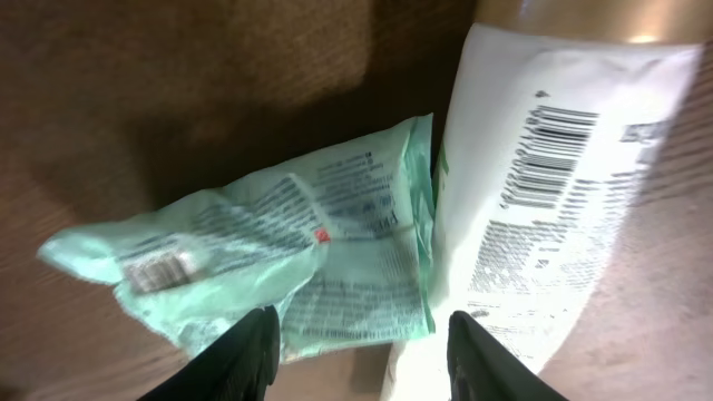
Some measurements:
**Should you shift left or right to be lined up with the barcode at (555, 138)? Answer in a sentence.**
Relative to the gripper, the barcode at (555, 138) is on the right.

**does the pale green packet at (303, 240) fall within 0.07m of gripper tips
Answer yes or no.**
yes

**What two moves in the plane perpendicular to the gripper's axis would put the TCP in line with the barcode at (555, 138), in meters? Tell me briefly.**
The gripper should go 0.045m to the right and 0.050m up.

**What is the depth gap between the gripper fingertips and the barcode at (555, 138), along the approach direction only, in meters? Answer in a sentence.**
The barcode at (555, 138) lies ahead of the gripper tips, along the gripper axis, by 0.007m.

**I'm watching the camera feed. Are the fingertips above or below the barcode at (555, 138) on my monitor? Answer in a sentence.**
In the shot, the fingertips are below the barcode at (555, 138).

